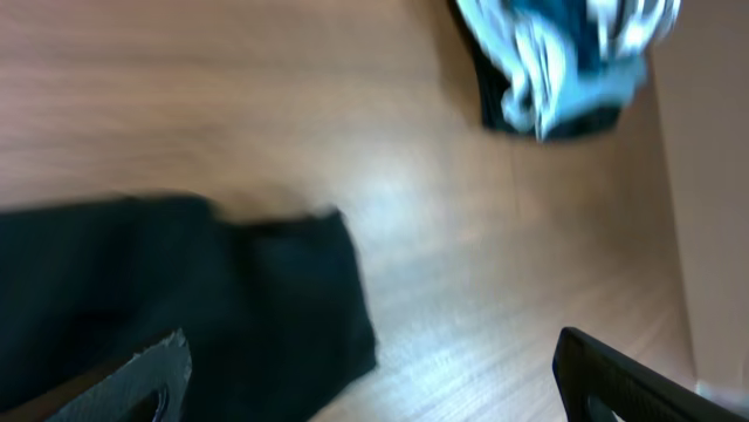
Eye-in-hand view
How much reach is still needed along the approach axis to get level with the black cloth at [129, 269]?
89 millimetres.
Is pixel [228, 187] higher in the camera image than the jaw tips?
Yes.
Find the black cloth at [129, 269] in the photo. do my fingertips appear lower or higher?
Lower.
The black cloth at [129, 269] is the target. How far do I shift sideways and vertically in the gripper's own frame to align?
Left: 125 millimetres; down: 39 millimetres.
